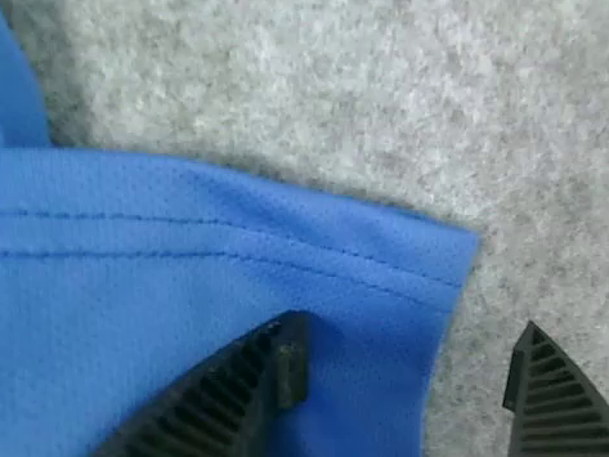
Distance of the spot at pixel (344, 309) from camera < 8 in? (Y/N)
Y.
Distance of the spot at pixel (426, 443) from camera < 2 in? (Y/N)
N.
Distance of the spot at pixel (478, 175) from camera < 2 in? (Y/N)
N.
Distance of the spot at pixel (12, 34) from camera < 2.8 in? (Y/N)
N.
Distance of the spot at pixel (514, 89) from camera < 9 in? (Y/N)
Y.
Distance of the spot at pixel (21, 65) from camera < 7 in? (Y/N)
Y.
